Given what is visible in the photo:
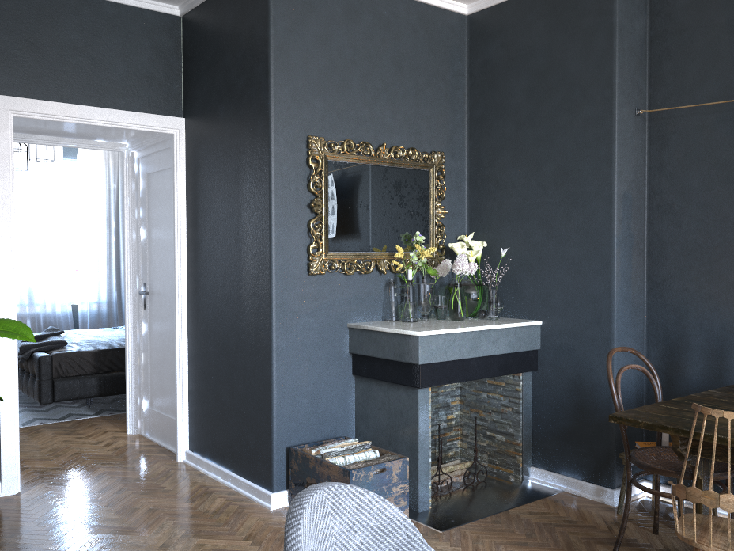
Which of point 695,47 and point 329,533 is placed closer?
point 329,533

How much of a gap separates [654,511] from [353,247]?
2.07m

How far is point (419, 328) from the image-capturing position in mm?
3754

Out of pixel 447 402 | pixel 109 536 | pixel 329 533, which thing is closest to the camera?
pixel 329 533

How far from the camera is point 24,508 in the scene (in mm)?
3764

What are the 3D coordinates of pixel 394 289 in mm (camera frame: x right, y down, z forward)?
(163, 83, 4203)

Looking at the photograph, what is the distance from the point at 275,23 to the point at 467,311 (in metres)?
2.00

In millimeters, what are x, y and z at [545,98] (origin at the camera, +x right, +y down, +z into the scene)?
(1054, -1045, 4174)

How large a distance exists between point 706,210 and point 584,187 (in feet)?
2.07

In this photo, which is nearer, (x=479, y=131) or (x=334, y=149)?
(x=334, y=149)

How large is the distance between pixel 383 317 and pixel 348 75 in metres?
1.44

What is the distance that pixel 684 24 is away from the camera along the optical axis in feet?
12.5

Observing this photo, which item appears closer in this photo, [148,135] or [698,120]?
[698,120]

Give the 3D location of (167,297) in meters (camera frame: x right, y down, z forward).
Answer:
(-1.42, 0.16, 4.97)

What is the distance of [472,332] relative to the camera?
3.86 metres

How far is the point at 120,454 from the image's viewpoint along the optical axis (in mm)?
4813

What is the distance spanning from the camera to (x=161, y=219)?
5022 millimetres

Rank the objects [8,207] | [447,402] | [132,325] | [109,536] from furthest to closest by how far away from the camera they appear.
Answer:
[132,325] → [447,402] → [8,207] → [109,536]

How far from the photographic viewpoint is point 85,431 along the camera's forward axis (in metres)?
5.48

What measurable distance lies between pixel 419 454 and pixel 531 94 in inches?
87.4

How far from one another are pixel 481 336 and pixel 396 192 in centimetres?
103

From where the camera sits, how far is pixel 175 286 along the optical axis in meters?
4.61

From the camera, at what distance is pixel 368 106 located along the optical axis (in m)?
4.15
